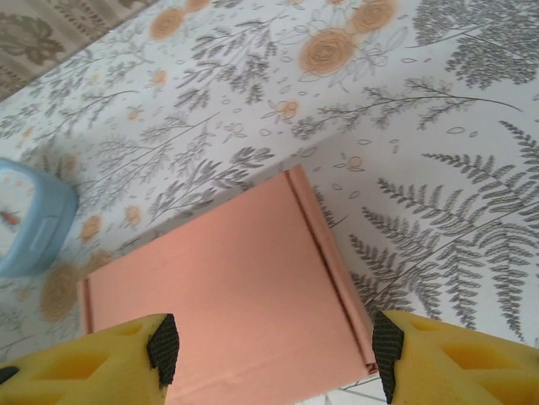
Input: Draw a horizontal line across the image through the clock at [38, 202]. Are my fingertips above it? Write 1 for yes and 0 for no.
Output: 0
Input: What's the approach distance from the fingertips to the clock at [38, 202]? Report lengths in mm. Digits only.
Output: 162
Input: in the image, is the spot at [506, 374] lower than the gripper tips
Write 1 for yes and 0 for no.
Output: 1
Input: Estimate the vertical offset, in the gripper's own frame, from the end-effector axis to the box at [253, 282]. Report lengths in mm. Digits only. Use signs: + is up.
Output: -31
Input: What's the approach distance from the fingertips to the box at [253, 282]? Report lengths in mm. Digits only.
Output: 59
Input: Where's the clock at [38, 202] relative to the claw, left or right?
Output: left
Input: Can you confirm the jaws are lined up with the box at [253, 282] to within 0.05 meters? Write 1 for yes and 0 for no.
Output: 1
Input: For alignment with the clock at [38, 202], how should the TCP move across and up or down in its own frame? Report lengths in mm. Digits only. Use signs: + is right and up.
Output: (-183, -36)
